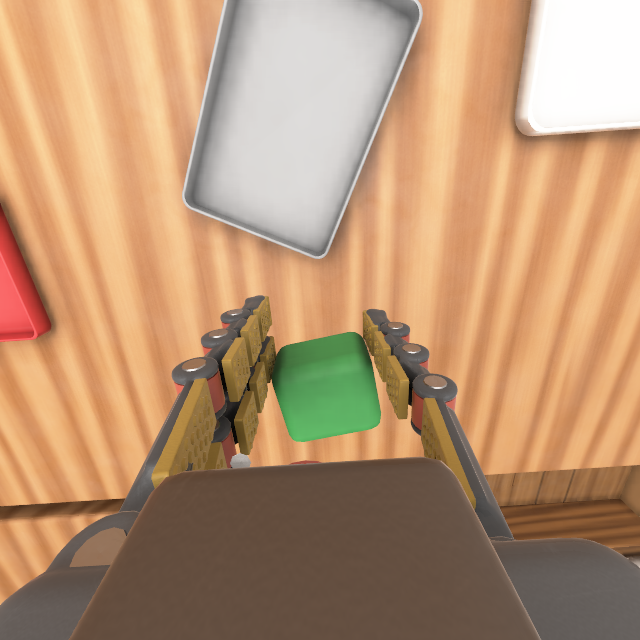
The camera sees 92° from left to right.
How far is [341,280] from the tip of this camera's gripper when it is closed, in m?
0.19

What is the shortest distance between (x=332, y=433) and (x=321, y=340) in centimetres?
5.3

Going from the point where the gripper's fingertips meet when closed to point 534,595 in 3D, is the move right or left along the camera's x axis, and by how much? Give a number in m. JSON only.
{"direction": "right", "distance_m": 0.027}

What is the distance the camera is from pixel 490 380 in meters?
0.41

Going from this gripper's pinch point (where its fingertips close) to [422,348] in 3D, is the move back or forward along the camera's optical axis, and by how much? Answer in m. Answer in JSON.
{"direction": "back", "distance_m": 0.037}

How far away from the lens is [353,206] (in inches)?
12.69

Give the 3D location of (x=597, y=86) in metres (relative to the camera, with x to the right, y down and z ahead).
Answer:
(0.258, -0.217, 0.284)

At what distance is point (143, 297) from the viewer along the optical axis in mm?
354

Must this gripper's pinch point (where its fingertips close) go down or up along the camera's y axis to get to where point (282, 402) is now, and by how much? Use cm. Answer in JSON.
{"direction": "down", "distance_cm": 3.2}

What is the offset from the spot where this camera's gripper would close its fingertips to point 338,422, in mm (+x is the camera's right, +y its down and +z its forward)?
(11, 45, -2)

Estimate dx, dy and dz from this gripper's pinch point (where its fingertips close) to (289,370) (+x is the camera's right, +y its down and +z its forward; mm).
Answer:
(-15, 15, -10)

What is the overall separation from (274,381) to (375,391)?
5.4 centimetres

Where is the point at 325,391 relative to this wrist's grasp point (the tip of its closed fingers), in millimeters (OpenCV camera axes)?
(4, 26, -10)

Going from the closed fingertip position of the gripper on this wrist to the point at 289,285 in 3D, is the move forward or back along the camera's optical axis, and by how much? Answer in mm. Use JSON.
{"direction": "forward", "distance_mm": 184}

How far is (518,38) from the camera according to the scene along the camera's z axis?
0.894 feet

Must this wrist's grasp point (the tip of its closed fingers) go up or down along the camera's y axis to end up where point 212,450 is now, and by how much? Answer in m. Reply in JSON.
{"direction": "down", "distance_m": 0.033}

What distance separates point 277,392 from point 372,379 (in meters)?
0.05

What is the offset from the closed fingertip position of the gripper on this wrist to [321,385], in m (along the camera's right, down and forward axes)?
(0.002, 0.022, -0.011)

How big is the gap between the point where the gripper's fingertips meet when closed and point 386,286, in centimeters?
20.9

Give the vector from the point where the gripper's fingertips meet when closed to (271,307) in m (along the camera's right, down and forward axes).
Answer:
(-0.057, -0.026, 0.194)
